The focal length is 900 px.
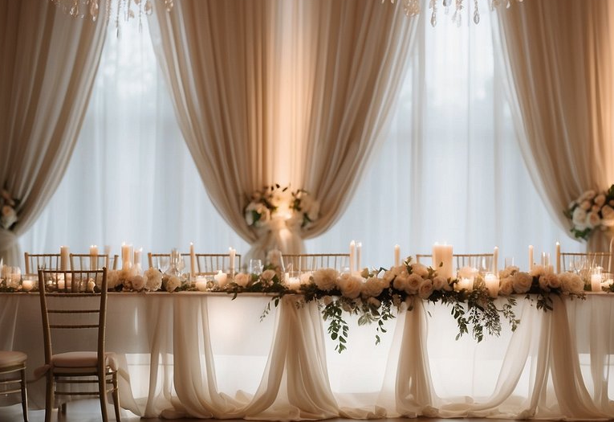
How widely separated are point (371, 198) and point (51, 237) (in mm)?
3434

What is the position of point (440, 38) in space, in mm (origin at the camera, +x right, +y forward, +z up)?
(1397, 9387, 1813)

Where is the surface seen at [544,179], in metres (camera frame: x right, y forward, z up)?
(2.41, 9.03, 0.32)

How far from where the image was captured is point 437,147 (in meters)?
9.41

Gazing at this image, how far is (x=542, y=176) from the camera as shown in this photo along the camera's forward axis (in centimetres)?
903

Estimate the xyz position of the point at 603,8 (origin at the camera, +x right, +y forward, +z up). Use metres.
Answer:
(3.04, 9.04, 2.07)

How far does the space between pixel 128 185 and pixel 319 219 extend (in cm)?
215

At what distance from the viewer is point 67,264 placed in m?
7.56

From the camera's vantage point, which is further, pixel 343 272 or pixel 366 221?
pixel 366 221

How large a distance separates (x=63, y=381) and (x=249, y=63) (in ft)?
13.5

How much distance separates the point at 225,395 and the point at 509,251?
383 centimetres

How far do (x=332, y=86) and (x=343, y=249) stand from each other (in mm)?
1712

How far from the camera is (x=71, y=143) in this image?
31.2 ft

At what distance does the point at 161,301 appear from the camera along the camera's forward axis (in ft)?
22.2

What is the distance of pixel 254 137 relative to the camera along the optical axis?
931 centimetres

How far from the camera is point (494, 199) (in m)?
9.31

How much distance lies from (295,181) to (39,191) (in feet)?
8.63

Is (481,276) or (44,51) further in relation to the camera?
(44,51)

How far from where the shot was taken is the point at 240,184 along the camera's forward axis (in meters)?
9.26

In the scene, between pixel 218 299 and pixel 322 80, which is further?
pixel 322 80

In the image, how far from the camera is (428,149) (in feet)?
30.9
